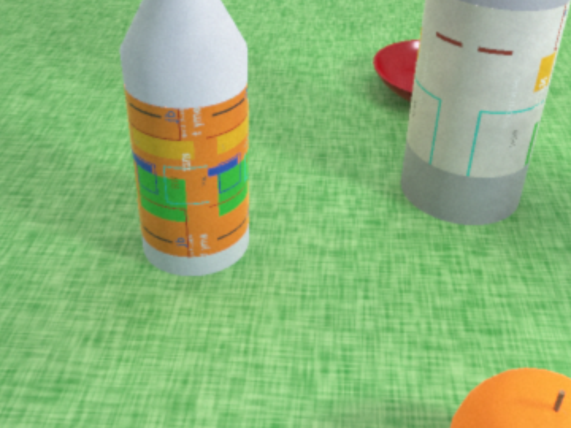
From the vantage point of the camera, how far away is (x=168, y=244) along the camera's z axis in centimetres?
40.8

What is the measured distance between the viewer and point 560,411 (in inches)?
10.34

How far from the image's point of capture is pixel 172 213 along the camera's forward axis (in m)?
0.39

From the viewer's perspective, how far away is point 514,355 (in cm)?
37.3

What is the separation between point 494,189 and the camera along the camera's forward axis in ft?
1.46

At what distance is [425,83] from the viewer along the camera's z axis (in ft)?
1.40

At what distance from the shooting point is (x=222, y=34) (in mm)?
344

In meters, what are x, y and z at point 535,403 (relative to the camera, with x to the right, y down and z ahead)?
(0.097, 0.074, 0.266)

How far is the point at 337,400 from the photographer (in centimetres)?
35.1

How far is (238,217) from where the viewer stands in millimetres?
413
